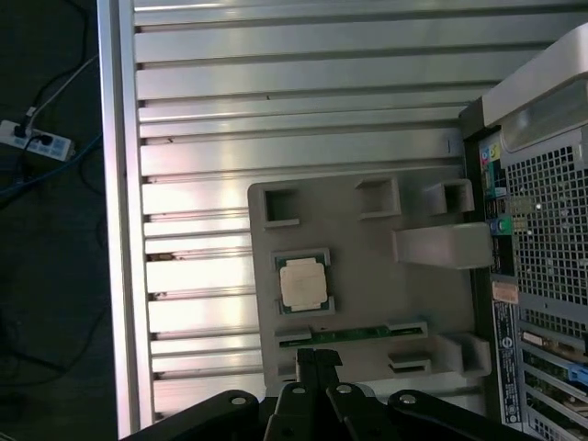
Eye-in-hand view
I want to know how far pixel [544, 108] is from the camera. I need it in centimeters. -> Maybe 26.6 centimeters.
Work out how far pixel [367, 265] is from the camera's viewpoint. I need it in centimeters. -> About 36.4 centimeters from the camera.
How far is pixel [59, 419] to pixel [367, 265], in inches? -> 49.6 inches
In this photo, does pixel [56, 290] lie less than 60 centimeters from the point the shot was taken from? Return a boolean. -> false
